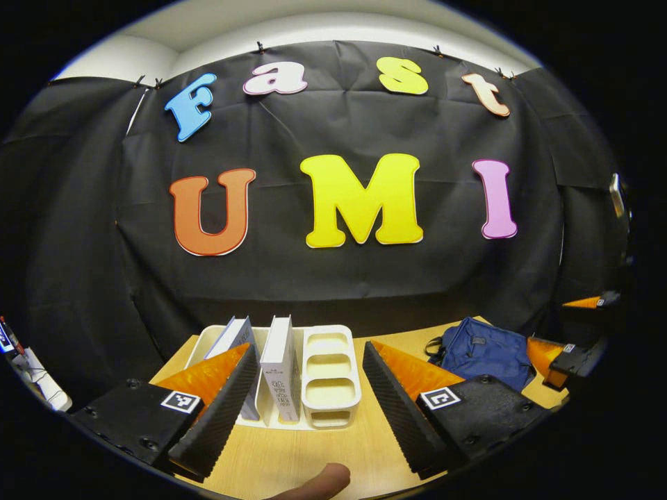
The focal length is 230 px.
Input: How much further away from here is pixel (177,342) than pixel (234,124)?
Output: 96mm
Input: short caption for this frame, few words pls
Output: Gripper view of colourful letter backdrop
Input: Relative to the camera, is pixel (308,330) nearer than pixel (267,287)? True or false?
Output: true
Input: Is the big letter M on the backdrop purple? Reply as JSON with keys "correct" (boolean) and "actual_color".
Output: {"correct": false, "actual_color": "yellow"}
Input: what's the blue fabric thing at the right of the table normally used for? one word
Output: Carrying
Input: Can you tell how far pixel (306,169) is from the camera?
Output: 534mm
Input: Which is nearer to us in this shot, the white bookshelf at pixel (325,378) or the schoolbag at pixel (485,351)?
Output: the white bookshelf
